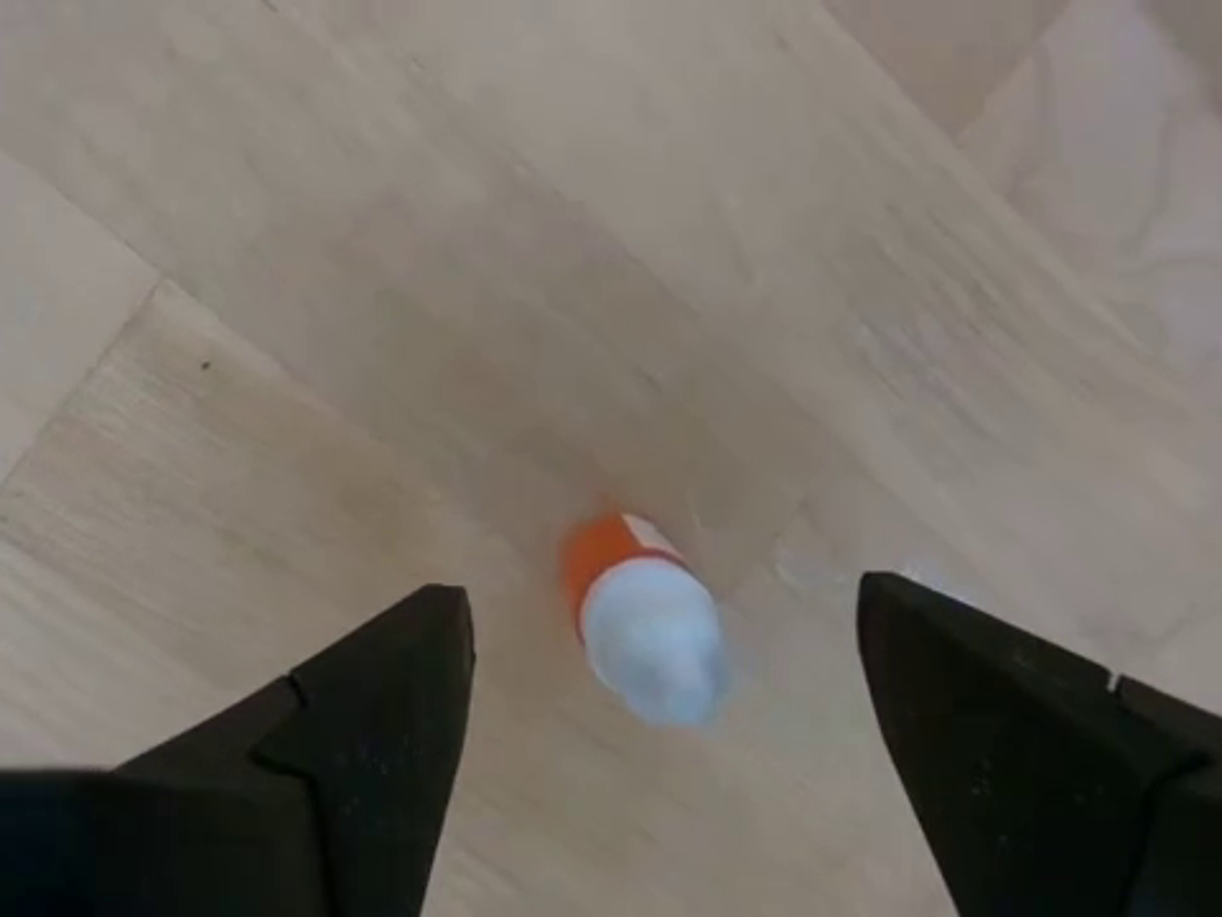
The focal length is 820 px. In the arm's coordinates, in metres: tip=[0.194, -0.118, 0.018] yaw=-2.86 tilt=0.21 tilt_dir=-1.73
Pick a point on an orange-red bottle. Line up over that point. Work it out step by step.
Orange-red bottle: at (632, 612)
Spot straight below the gripper: (666, 601)
Gap right in the picture ~ -0.006 m
Gap up in the picture ~ 0.001 m
Picture right, in the arm's axes = (cos(yaw), sin(yaw)) = (cos(-2.86), sin(-2.86)) = (-0.961, -0.278)
Picture up, in the arm's axes = (-sin(yaw), cos(yaw)) = (0.278, -0.961)
Move = gap right * picture right + gap up * picture up = -0.006 * (-0.961, -0.278) + 0.001 * (0.278, -0.961) = (0.006, 0.001) m
Target = tip + move = (0.194, -0.118) + (0.006, 0.001) = (0.200, -0.117) m
Distance to move = sqrt(0.006**2 + 0.001**2) = 0.006 m
Lined up before moving (within 0.02 m)? 0.006 < 0.02, so yes
